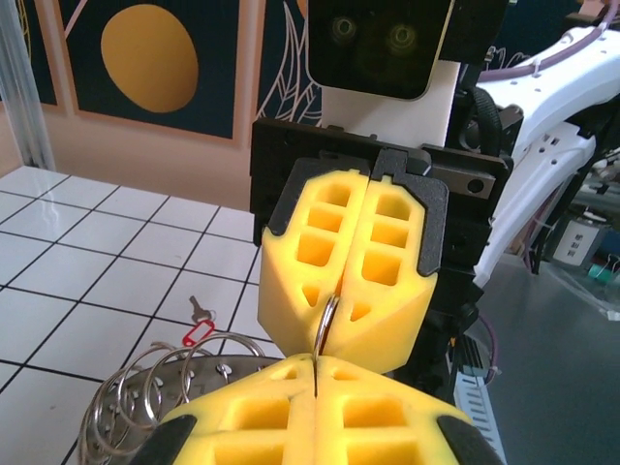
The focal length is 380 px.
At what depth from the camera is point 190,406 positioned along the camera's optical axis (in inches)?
2.67

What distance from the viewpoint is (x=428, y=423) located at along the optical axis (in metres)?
0.062

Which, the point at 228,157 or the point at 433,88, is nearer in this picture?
the point at 433,88

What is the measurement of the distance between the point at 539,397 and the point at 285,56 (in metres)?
0.634

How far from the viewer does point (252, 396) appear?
0.072m

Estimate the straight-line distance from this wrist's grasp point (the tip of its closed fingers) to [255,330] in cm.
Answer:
43.1

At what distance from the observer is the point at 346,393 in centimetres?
7.2

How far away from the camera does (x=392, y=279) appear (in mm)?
111

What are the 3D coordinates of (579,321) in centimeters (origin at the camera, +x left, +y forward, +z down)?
(-45.2, 63.1, 14.4)

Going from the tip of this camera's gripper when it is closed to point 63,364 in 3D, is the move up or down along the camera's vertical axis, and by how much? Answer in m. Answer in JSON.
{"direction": "down", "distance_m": 0.112}

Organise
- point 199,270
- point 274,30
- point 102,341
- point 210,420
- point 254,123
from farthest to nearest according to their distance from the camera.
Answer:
point 274,30 → point 199,270 → point 102,341 → point 254,123 → point 210,420

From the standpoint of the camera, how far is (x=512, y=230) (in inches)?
16.41

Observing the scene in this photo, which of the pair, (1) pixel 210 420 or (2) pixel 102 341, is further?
(2) pixel 102 341

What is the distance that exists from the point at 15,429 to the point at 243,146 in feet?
1.783

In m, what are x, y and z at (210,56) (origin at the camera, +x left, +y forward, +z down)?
(0.169, 0.661, -0.309)

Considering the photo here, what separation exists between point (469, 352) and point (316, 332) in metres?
0.504

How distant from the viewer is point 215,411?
0.066m

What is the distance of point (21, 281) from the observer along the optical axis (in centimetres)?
51.0

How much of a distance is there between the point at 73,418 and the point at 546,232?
2.556 ft

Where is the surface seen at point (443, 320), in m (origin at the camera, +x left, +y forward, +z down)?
(-0.151, 0.426, 0.095)

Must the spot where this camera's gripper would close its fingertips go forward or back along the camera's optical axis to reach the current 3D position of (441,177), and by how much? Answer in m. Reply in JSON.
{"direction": "forward", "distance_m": 0.059}

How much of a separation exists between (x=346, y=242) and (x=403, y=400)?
1.98 inches

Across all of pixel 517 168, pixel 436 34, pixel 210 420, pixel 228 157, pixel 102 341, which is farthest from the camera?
pixel 228 157

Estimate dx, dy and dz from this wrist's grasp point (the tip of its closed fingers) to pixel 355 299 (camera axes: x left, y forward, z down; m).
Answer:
(-0.011, 0.006, -0.017)

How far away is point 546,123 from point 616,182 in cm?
101.9

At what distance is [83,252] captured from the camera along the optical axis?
1.891ft

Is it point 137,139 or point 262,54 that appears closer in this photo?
point 262,54
